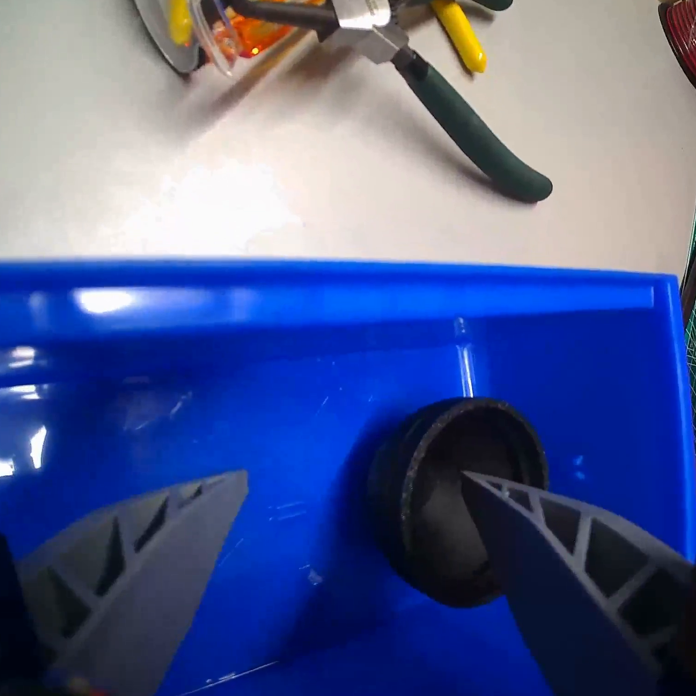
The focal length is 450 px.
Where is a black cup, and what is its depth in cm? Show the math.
Position in the image: (436, 465)
Endpoints: (411, 585), (493, 398)
Size in pixels = sqrt((493 - 411)^2 + (585 - 398)^2) = 204 px
Actual size ≈ 5.9 cm
Distance = focal length * actual size / size in pixels = 450 * 5.9 / 204 = 13.0 cm
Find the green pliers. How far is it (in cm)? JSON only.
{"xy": [440, 92], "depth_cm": 14.5}
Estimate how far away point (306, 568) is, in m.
0.131
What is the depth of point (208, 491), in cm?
9.7
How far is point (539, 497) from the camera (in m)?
0.097
